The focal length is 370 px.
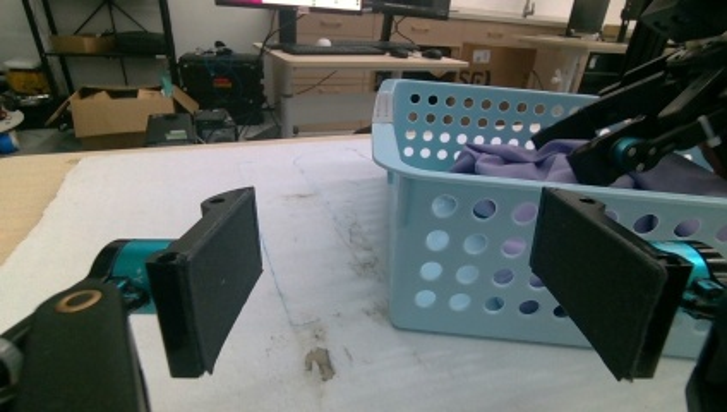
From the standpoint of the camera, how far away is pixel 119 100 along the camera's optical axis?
200.0 cm

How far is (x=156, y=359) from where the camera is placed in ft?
0.514

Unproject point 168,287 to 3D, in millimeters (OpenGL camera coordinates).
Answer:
(-34, -14, -65)

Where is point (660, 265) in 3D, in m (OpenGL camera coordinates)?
(0.051, -0.010, -0.063)

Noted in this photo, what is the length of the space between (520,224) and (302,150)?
11.03 inches

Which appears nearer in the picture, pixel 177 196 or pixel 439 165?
pixel 177 196

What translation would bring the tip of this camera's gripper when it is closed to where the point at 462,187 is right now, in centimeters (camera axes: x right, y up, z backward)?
(2.7, 1.4, -2.7)

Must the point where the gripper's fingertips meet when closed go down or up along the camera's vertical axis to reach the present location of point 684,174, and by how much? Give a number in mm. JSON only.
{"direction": "up", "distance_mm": 24}

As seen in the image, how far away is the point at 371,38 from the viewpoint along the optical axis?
220.7 cm

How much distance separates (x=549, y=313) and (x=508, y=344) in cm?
2.4

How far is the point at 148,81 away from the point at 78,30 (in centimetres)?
53.5

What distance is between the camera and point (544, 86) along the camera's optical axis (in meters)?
2.396

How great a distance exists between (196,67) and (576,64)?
2.329 metres

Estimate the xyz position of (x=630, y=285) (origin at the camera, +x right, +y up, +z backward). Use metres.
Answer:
(0.050, -0.015, -0.069)

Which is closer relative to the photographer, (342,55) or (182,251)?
(182,251)

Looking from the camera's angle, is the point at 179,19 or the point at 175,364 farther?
the point at 179,19

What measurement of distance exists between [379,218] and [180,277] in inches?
8.37

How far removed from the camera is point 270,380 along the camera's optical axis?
152 millimetres

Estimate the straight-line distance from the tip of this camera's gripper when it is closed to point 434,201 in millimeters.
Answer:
48

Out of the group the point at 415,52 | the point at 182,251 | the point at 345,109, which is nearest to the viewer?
the point at 182,251

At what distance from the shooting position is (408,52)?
169.4cm

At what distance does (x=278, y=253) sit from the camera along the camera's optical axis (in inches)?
9.03

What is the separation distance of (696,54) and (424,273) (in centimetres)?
19.9

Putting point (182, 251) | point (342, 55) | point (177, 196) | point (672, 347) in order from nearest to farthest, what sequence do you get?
point (182, 251)
point (672, 347)
point (177, 196)
point (342, 55)

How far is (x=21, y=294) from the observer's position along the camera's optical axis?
0.184 metres

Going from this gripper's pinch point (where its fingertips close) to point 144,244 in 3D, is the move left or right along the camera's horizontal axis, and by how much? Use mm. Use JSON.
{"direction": "left", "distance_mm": 55}

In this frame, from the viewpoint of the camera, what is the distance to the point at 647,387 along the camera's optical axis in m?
0.157
